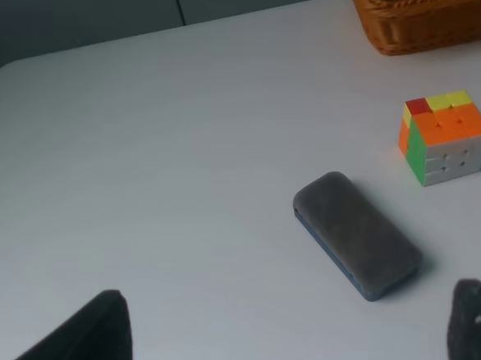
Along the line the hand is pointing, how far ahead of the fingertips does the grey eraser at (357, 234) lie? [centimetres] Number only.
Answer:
25.4
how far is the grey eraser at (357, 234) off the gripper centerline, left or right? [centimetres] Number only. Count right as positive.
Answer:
7.1
